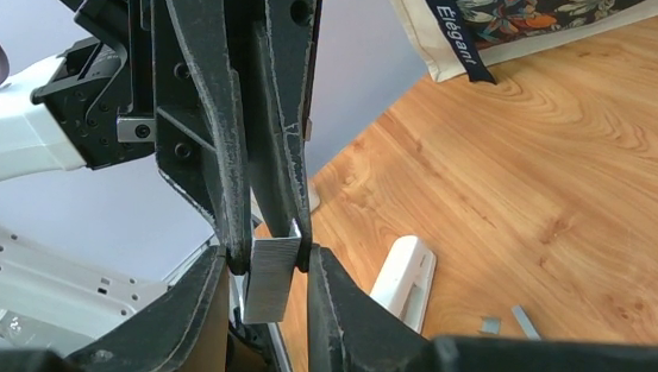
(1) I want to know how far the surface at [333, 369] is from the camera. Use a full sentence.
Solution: From the lens, the surface at [333, 369] is about 7.1 centimeters away.
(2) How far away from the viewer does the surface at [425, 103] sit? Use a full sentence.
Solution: The z-distance from the camera to the surface at [425, 103] is 67.5 centimeters.
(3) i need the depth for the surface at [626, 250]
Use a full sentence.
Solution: Along the camera's viewing axis, the surface at [626, 250] is 41.1 centimeters out.
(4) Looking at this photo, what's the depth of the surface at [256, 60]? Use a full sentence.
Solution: The distance between the lens and the surface at [256, 60] is 15.5 centimeters.
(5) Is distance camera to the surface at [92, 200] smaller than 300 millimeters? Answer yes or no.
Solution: no
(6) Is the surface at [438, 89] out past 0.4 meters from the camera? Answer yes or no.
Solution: yes
